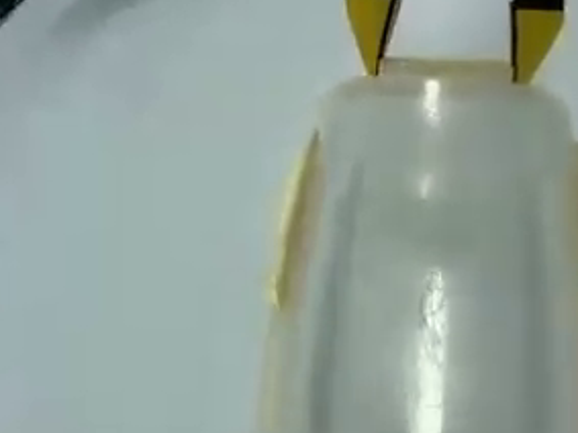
Range to the white table seen at (x=82, y=223)? Report lengths in centimetres. Leave out the unit. If it isn't there, say 'not visible'. -> 30.6
